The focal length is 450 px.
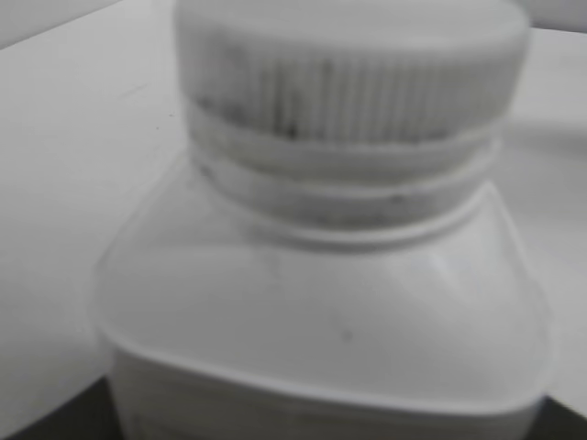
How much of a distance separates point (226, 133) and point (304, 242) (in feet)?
0.365

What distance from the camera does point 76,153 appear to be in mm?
263

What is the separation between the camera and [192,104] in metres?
0.322

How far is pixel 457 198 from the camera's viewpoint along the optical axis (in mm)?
243

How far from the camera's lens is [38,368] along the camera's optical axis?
0.150m

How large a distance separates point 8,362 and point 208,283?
7.0 cm

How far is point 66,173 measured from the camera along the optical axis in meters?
0.246

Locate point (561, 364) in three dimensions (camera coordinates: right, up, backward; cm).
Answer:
(9.5, -5.6, -16.0)

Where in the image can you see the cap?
(348,82)

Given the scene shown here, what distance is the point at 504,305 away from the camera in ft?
0.589

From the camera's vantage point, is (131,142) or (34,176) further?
(131,142)

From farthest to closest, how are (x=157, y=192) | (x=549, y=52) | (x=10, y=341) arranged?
(x=549, y=52) → (x=157, y=192) → (x=10, y=341)

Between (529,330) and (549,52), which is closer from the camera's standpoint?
(529,330)

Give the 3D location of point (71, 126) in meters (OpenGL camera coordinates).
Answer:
(-0.141, 0.050, -0.289)

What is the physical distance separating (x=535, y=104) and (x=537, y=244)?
0.184 metres

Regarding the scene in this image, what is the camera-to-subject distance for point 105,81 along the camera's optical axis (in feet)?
1.158

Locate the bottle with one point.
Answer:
[321, 321]

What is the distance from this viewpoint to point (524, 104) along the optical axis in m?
0.352

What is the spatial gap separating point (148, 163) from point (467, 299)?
18.1 cm
